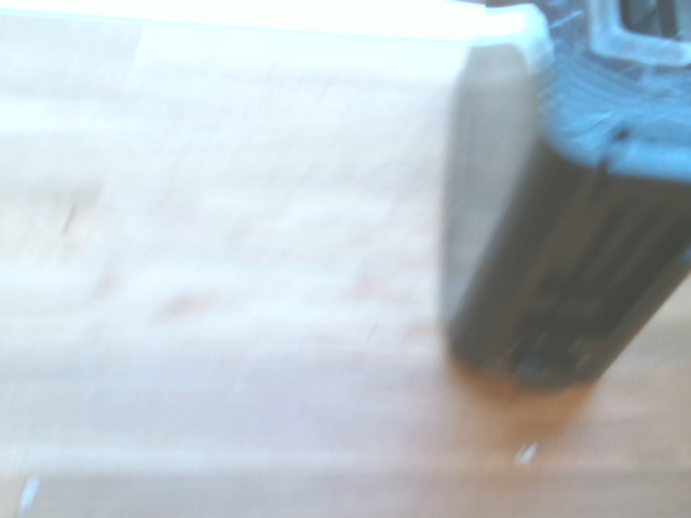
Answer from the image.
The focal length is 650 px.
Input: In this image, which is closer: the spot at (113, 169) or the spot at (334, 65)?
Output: the spot at (113, 169)
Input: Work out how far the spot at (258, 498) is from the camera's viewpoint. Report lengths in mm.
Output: approximately 276 millimeters
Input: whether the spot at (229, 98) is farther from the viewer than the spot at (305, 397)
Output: yep
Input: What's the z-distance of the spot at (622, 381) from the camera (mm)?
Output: approximately 319 millimeters
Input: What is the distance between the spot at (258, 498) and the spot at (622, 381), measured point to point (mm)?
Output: approximately 180 millimeters
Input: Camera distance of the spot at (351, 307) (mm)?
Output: approximately 336 millimeters
